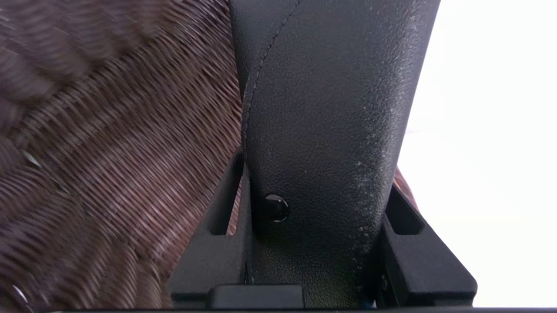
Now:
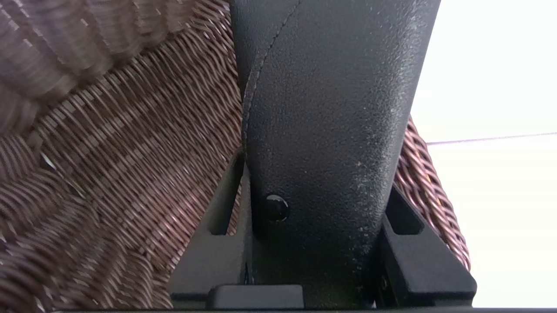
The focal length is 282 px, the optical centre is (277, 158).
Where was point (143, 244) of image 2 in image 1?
[128, 235]
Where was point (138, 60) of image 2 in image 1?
[116, 64]
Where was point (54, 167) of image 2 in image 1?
[39, 165]
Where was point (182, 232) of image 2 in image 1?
[163, 223]
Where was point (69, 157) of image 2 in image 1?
[54, 156]
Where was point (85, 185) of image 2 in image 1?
[70, 182]
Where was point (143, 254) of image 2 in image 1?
[128, 243]
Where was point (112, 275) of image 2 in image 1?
[99, 260]
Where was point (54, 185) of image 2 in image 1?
[40, 181]
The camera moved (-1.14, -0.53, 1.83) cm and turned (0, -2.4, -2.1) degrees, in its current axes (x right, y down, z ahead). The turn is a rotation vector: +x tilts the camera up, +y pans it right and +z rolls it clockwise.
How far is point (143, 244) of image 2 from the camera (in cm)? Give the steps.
Match in image 1: (128, 235)
Lens distortion: small
With the camera's turn undone = (128, 235) rotated by (0, 2.4, 2.1) degrees = (140, 228)
Parallax in y = 228 - 244 = -16 px
Pixels from centre = 228 - 158 = 70 px
Depth = (focal length · move down - pixels from centre · move ahead) / parallax = (282 · (-0.53) - 70 · 1.83) / (-16) = (-149.46 - 128.1) / (-16) = -277.56 / (-16) = 17.3 cm
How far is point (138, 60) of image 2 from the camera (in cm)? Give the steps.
Match in image 1: (116, 64)
Lens distortion: small
With the camera's turn undone = (116, 64) rotated by (0, 2.4, 2.1) degrees = (135, 61)
Parallax in x = 135 - 138 = -3 px, too small to triangulate
Estimated depth ≈ 17.7 cm
